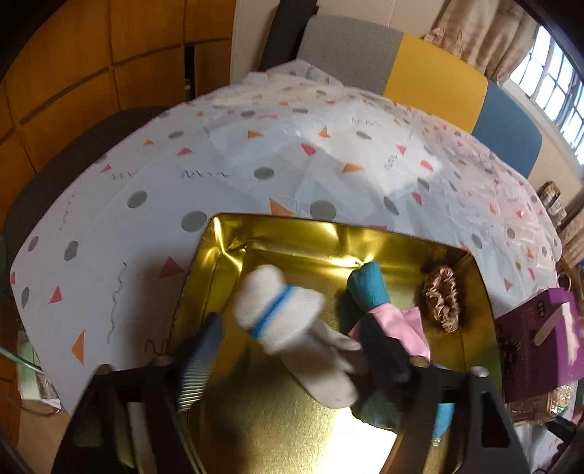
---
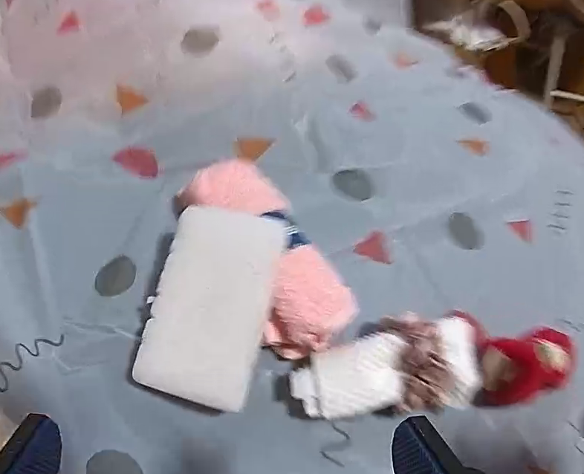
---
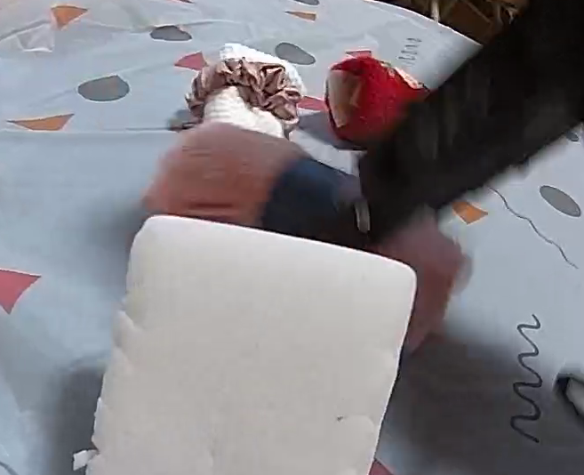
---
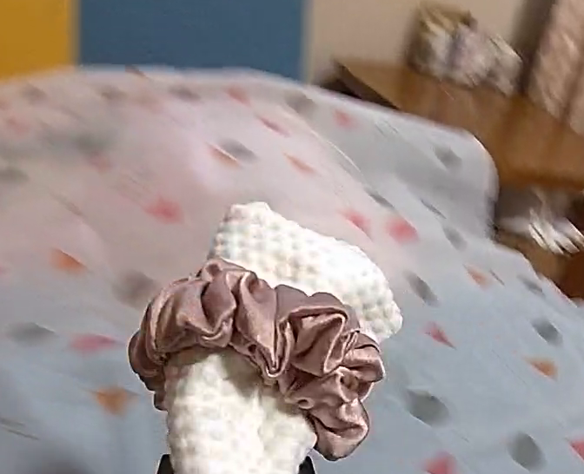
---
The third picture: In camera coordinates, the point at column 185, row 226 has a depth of 11.5 centimeters.
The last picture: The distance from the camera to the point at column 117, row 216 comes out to 50.4 centimeters.
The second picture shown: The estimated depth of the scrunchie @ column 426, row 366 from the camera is 22.4 centimeters.
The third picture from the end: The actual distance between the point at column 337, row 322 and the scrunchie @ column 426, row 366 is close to 5.3 centimeters.
